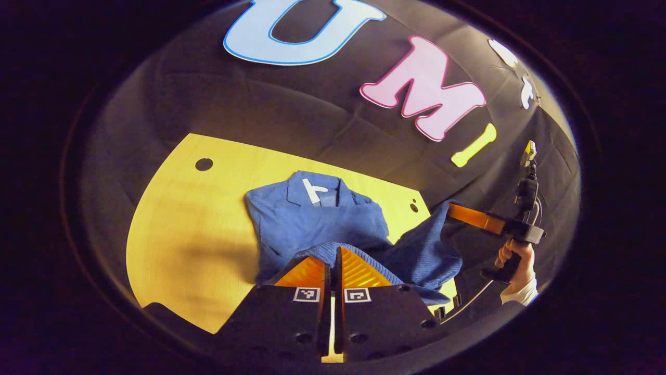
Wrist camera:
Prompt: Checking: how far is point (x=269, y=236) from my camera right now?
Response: 33.5 centimetres

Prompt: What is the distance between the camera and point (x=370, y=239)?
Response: 43.7 centimetres

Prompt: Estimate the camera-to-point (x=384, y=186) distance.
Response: 68.0 centimetres

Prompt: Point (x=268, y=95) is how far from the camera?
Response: 33.7 centimetres

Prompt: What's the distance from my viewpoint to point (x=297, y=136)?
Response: 47.8 centimetres

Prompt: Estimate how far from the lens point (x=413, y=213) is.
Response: 65.5 centimetres

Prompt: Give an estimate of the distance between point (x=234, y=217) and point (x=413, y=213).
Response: 66.0 centimetres

